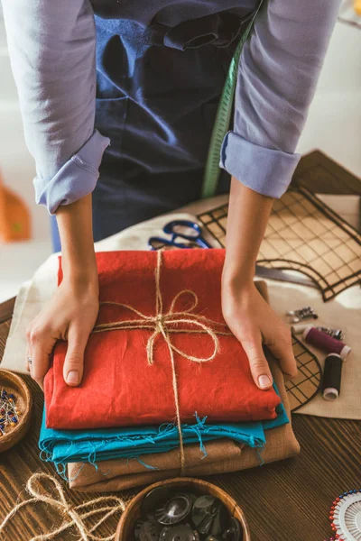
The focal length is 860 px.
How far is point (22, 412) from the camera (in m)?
1.072
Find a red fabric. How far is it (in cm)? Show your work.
Pixel: (126, 353)
Edges: (45, 401), (222, 320)
Size in the image = √((222 - 45)² + (401 - 320)²) = 195 px
Physical size ≈ 23.6 cm
Distance = focal length · physical size / size in the image = 860 · 23.6 / 195 = 104.1 cm
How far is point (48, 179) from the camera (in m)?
1.092
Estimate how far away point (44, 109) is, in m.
1.037
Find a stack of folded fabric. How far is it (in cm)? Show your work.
Pixel: (161, 381)
Edges: (146, 482), (180, 250)
Size in the image = √((180 - 146)² + (482 - 250)²) = 234 px
Physical size ≈ 28.3 cm
Distance = focal length · physical size / size in the image = 860 · 28.3 / 234 = 104.0 cm
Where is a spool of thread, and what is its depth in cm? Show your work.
Pixel: (326, 342)
Edges: (304, 331), (348, 353)
Size in the image = √((348 - 304)² + (353 - 331)²) = 49 px
Physical size ≈ 6.7 cm
Distance = focal length · physical size / size in the image = 860 · 6.7 / 49 = 117.6 cm
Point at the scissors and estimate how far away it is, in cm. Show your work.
Pixel: (180, 233)
Edges: (149, 239), (201, 233)
Size in the image = √((201 - 149)² + (239 - 233)²) = 52 px
Physical size ≈ 8.2 cm
Distance = focal length · physical size / size in the image = 860 · 8.2 / 52 = 135.6 cm
